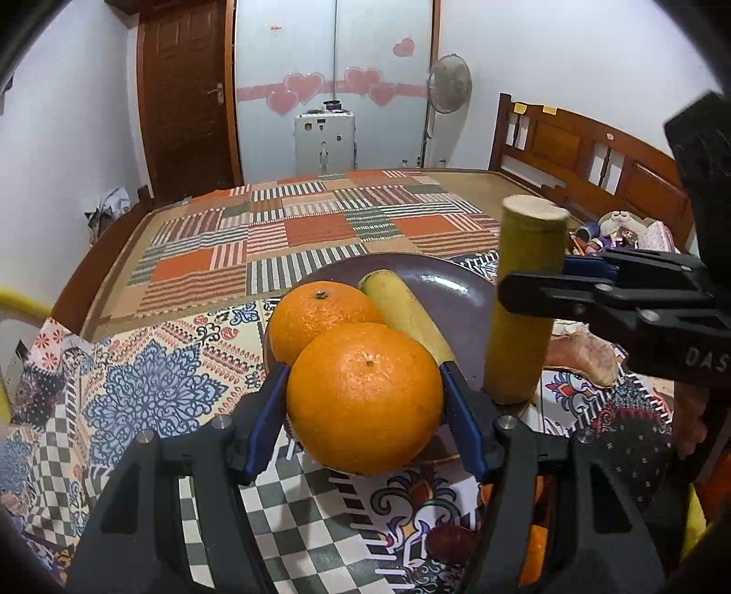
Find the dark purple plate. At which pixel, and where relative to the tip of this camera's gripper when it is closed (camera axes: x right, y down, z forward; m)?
(452, 286), offset (0.078, -0.042, 0.113)

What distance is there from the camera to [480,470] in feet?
0.204

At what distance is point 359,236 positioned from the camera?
73.2cm

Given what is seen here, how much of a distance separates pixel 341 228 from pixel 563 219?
707 mm

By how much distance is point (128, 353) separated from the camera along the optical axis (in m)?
0.190

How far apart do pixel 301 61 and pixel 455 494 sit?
7.130 feet

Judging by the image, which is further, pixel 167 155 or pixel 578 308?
pixel 167 155

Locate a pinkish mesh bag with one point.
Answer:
(580, 357)

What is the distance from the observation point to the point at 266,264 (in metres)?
0.627

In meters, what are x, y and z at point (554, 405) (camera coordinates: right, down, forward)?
(0.141, 0.083, 0.164)

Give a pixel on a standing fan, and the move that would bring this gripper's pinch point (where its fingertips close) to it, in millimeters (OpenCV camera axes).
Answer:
[450, 87], offset (522, -1317, 1205)

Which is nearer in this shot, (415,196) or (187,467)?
(187,467)

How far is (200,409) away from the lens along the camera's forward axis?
6.34 inches

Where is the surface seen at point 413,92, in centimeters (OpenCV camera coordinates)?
(36.6, -157.1, 174.7)

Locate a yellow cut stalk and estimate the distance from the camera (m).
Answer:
(402, 315), 0.176 m

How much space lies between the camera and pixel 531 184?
1273mm

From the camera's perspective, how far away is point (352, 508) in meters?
0.119

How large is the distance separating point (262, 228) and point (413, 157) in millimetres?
1760

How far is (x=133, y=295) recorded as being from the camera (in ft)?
1.719

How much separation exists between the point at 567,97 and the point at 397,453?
161.1 centimetres

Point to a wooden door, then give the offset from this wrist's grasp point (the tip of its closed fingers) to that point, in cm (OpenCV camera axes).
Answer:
(188, 96), offset (-151.6, -171.6, 143.9)
